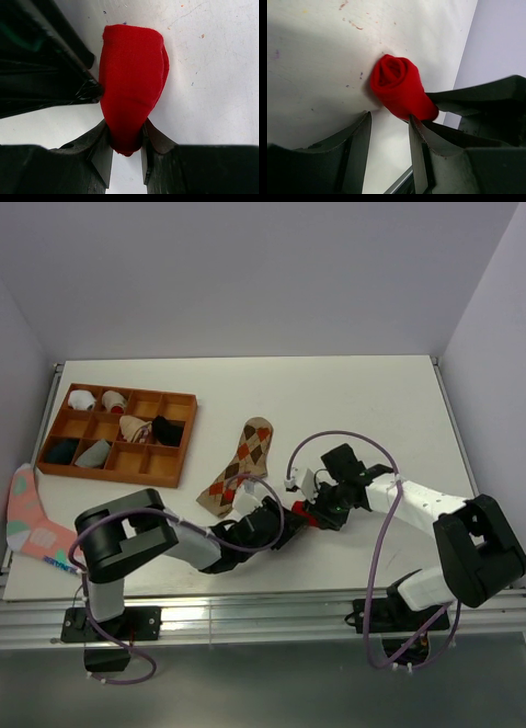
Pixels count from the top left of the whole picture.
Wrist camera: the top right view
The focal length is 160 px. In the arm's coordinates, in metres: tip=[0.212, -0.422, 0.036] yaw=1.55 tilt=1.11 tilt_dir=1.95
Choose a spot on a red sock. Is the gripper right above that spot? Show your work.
Red sock: pixel (398, 87)
Where the gripper would land: (370, 110)
Gap right in the picture ≈ -0.006 m, after correcting for the viewing angle (in raw pixels, the point is right of the landing spot)
Gap up in the picture ≈ 0.037 m
Picture right, in the arm's axes = (cos(yaw), sin(yaw)) = (cos(1.55), sin(1.55)) = (0.021, 1.000)
Picture up, in the arm's axes = (-sin(yaw), cos(yaw)) = (-1.000, 0.021)
Move = gap right × picture right + gap up × picture up = -0.006 × (0.021, 1.000) + 0.037 × (-1.000, 0.021) = (-0.037, -0.005) m
New position = tip + move = (0.212, -0.422) + (-0.037, -0.005) = (0.175, -0.427) m
Length of the move = √((-0.037)² + (-0.005)²) = 0.037 m
Lined up (within 0.02 m)? 0.037 ≥ 0.02, so no
